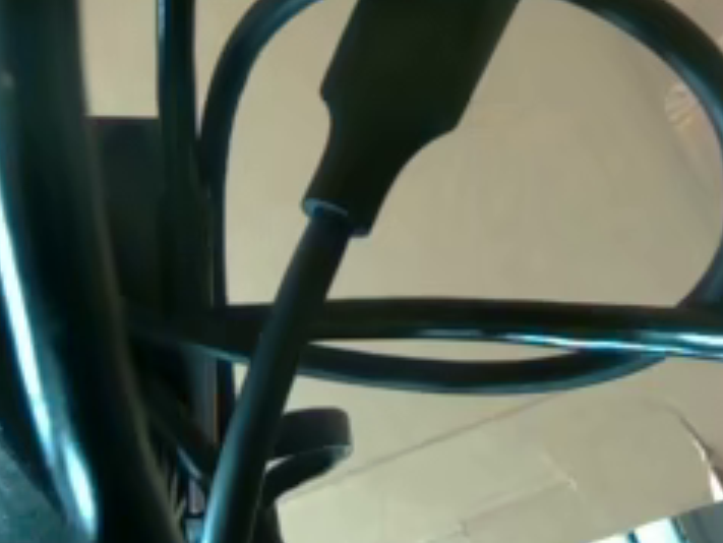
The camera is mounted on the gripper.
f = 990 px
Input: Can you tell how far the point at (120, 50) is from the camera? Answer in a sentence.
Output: The camera is separated from the point at (120, 50) by 1068 millimetres.
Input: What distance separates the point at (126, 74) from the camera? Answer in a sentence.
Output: Looking through the camera, the point at (126, 74) is about 1067 millimetres away.
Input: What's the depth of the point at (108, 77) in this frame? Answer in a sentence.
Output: Looking through the camera, the point at (108, 77) is about 1071 millimetres away.
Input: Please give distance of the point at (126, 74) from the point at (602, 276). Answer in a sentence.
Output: The distance from the point at (126, 74) to the point at (602, 276) is 544 millimetres.
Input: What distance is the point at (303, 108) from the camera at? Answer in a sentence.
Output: The photo places the point at (303, 108) at a depth of 1042 millimetres.
